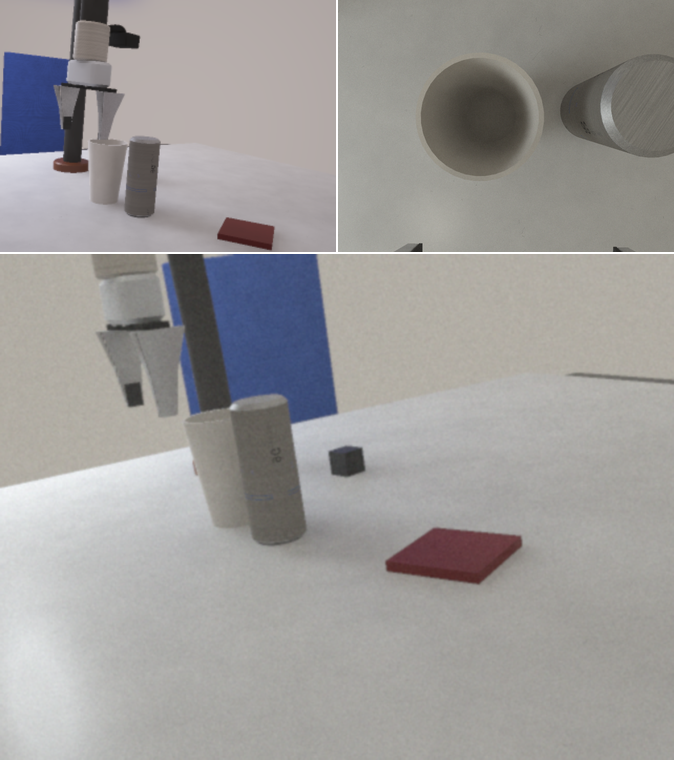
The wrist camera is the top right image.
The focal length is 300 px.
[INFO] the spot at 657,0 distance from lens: 11in
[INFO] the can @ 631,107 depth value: 6in
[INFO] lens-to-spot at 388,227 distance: 11in
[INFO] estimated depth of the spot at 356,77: 11in
